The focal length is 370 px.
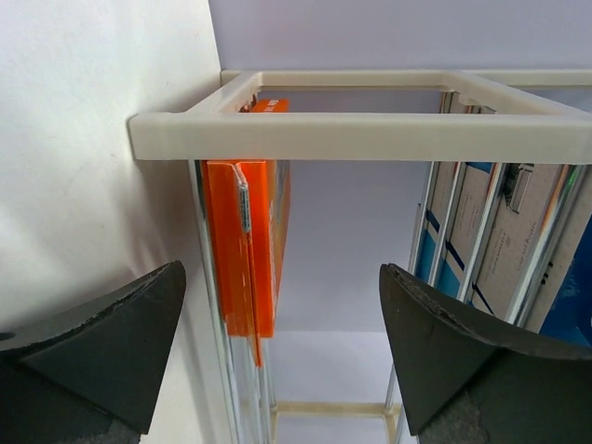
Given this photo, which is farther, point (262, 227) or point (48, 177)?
point (262, 227)

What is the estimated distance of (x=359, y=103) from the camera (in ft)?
1.075

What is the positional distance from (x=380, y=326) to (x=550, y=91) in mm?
493

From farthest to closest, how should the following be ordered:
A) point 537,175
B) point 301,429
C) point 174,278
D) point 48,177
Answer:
point 301,429
point 537,175
point 174,278
point 48,177

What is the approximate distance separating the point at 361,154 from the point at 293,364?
606mm

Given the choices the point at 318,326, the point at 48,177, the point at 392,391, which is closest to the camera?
the point at 48,177

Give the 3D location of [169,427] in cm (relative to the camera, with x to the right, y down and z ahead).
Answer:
(-6.9, 11.3, 19.7)

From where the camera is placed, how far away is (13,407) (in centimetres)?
6.0

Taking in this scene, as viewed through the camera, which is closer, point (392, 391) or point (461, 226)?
point (461, 226)

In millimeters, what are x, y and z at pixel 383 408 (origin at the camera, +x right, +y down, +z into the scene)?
(123, 261, 506)

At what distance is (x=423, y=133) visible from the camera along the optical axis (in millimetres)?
143

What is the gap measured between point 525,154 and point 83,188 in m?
0.164

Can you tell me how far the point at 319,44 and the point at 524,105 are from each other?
17.2cm

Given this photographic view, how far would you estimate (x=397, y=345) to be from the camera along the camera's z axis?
0.122 metres

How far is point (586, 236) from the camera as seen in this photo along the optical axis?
0.155 m

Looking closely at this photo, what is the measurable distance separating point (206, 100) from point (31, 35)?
0.307ft

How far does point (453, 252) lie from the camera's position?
294 mm

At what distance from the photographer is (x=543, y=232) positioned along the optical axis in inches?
6.70

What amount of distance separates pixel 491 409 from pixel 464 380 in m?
0.010

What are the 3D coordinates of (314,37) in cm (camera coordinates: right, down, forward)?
(1.4, -14.6, 29.1)

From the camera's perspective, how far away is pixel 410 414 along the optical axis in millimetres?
109

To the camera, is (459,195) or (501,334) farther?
(459,195)

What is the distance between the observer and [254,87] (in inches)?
10.74
